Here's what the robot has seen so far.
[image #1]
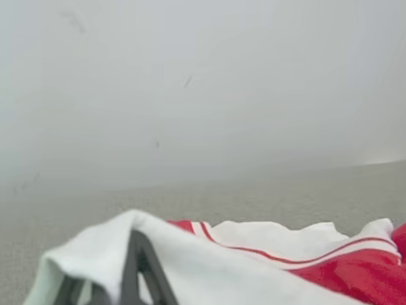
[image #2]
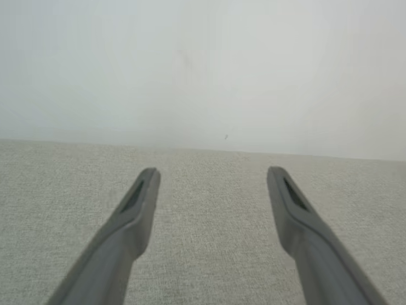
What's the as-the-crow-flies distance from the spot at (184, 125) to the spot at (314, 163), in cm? 31.6 cm
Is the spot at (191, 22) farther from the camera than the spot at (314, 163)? Yes
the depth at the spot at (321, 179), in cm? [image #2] 35.3 cm
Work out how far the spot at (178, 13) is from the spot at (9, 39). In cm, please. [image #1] 20.4 cm
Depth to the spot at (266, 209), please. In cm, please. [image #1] 40.6 cm
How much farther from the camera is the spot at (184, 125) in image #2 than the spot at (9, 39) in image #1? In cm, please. 11.2 cm
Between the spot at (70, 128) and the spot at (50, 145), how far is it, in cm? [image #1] 3.5 cm
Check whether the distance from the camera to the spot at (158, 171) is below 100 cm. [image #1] Yes
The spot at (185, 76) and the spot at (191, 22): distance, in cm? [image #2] 10.6 cm
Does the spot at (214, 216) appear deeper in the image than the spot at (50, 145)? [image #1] No
